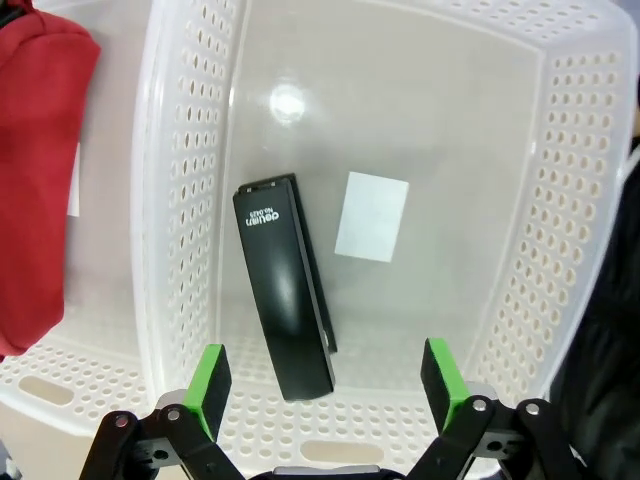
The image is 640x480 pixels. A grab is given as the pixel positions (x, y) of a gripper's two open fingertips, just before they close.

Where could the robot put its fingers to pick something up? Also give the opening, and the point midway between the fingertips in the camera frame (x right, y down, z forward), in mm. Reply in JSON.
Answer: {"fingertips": [[244, 289], [334, 271]], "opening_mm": 51, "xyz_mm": [-17, 18, 198]}

